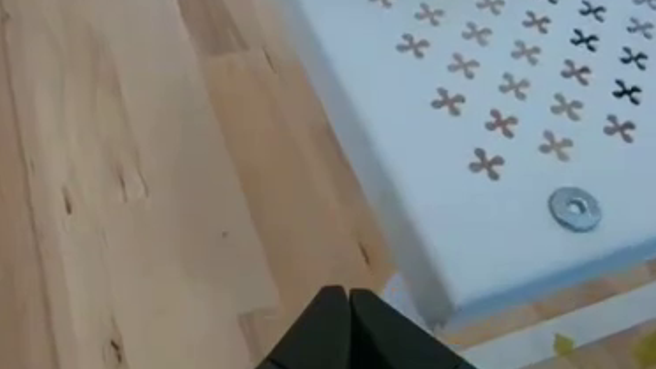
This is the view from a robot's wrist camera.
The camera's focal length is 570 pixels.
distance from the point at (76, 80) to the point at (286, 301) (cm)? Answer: 16.2
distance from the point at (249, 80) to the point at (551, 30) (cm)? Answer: 19.8
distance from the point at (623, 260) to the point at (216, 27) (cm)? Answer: 26.7
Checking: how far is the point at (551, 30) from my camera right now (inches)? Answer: 5.2
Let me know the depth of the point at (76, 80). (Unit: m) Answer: 0.297
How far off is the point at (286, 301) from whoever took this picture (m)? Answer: 0.250
